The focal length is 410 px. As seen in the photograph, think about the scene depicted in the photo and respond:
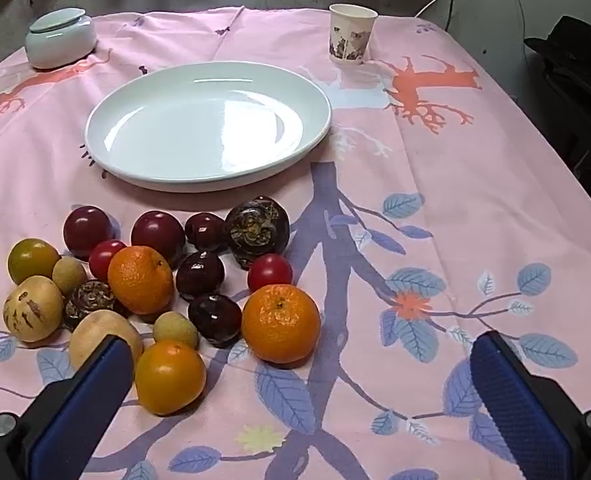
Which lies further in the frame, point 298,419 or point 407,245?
point 407,245

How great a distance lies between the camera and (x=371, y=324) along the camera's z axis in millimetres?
258

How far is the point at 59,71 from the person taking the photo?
0.56 metres

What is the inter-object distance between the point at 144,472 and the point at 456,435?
16.7 centimetres

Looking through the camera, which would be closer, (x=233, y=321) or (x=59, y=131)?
(x=233, y=321)

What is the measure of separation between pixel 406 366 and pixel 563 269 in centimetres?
16.9

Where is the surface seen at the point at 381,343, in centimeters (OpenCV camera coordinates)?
(5.4, 6.5, 24.7)

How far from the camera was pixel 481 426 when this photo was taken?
200 mm

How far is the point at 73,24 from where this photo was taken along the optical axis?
0.55 m

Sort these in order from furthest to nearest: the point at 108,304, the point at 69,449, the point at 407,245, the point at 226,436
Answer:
1. the point at 407,245
2. the point at 108,304
3. the point at 226,436
4. the point at 69,449

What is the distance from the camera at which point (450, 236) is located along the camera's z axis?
0.32m

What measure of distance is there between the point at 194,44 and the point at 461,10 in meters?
0.97

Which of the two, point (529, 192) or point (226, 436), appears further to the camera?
point (529, 192)

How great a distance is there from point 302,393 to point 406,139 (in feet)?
0.98

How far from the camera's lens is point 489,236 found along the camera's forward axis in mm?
315

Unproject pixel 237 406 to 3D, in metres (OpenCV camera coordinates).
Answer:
(-0.033, 0.094, 0.215)

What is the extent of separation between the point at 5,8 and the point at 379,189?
158.3 centimetres

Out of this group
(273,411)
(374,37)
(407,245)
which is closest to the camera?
(273,411)

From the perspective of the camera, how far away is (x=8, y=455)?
0.06 m

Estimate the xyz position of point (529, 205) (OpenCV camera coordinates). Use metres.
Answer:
(0.220, -0.030, 0.338)

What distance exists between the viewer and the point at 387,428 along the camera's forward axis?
204 millimetres

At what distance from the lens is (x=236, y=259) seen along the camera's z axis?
0.944 ft

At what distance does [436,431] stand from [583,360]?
12.8 cm
